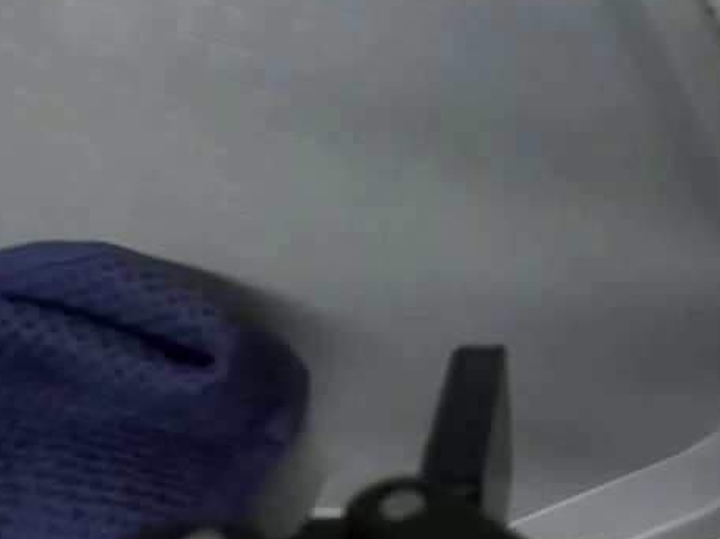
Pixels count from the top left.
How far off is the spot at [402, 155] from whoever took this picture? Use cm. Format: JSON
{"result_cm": 27.7}
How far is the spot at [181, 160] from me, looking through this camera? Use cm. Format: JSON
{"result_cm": 28.6}
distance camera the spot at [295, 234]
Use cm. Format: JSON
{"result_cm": 29.0}
